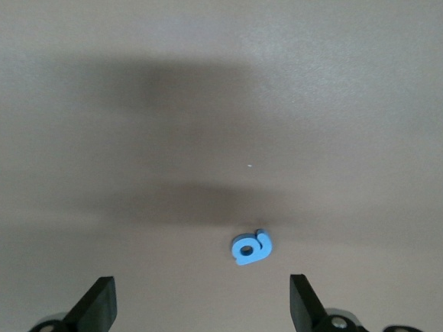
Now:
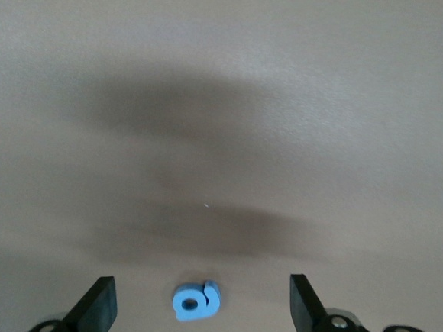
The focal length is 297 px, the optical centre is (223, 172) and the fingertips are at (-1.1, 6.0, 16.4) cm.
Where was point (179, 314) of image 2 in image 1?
[239, 260]
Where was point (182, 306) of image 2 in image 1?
[241, 253]
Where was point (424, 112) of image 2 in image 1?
[429, 55]
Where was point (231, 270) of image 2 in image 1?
[278, 217]
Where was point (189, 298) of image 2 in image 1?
[245, 245]
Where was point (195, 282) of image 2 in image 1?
[249, 231]
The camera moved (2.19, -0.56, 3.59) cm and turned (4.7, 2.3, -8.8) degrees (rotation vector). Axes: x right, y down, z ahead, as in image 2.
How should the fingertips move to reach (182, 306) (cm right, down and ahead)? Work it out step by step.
Match in image 1: (241, 253)
Lens distortion: small
With the camera's turn undone = (241, 253) rotated by (-4.7, -2.3, 8.8) degrees = (215, 281)
Shift in x = 215 - 182 = 33 px
Pixels from centre = 215 - 223 = -8 px
Depth = (focal length · move right - pixels from centre · move ahead) / shift = (297 · 2.19 - (-8) · 3.59) / 33 = (650.43 - (-28.72)) / 33 = 679.15 / 33 = 20.6 cm
Right of the camera = (x - centre x) · depth / focal length = (182 - 223) · 20.6 / 297 = -2.8 cm
Down from the camera = (y - centre y) · depth / focal length = (306 - 172) · 20.6 / 297 = 9.3 cm
Offset = (right, down, depth) - fingertips = (-2.8, 9.3, 20.6) - (-1.1, 6.0, 16.4) = (-1.7, 3.3, 4.2) cm
Between the fingers? no
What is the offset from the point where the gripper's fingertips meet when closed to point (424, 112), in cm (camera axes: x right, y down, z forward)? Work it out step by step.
Match in image 1: (429, 55)
Lens distortion: small
With the camera's turn undone = (429, 55) rotated by (-4.7, -2.3, 8.8) degrees = (420, 115)
Shift in x = 420 - 424 = -4 px, too small to triangulate
Estimated depth ≈ 17.8 cm
Right of the camera ≈ 12.2 cm
Down from the camera ≈ -3.6 cm
Offset = (right, down, depth) - fingertips = (12.2, -3.6, 17.8) - (-1.1, 6.0, 16.4) = (13.3, -9.6, 1.4) cm
Between the fingers? no
